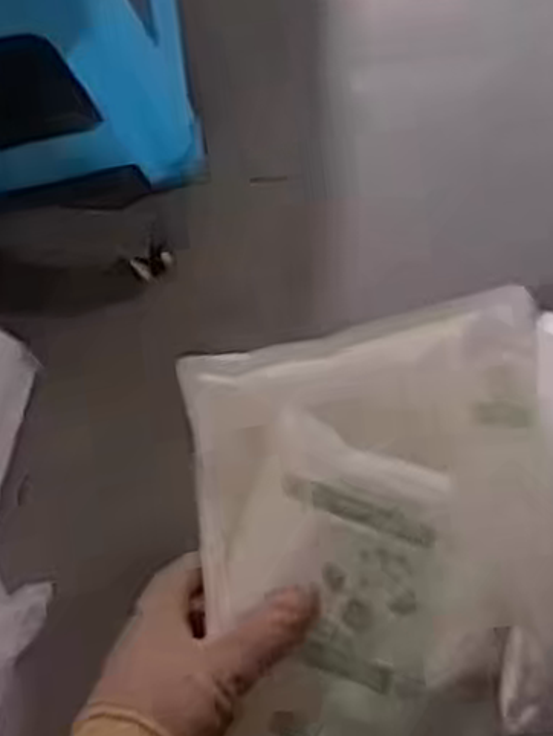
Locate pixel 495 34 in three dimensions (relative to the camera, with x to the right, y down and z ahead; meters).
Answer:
(0.309, -0.471, 1.583)

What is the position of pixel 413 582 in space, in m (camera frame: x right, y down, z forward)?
(0.064, 0.099, 0.549)

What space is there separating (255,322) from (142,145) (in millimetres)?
280

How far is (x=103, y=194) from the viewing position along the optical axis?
1.50 metres

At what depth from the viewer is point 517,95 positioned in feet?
5.14

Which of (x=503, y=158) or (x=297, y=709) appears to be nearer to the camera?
(x=297, y=709)

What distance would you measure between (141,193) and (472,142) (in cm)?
45.2

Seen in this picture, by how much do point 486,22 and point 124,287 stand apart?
629 mm

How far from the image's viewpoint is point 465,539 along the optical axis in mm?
532

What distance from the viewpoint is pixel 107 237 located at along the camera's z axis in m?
1.49

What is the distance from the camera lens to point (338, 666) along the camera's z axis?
53.5 cm

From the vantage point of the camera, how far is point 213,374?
0.57 m

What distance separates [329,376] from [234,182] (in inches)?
38.71

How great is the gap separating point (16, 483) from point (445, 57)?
2.630 ft

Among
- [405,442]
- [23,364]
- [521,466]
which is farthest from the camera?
[23,364]

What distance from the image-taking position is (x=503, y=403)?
524mm

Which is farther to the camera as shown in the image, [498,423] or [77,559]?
[77,559]

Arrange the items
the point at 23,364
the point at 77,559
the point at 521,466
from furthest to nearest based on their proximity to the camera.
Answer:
the point at 23,364, the point at 77,559, the point at 521,466

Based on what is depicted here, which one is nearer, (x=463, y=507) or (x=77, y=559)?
(x=463, y=507)

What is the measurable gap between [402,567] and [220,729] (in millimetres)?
108

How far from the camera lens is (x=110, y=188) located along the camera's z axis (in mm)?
1500

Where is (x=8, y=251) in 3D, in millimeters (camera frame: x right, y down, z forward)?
(-335, -148, 1479)

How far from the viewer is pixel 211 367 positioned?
0.57 meters
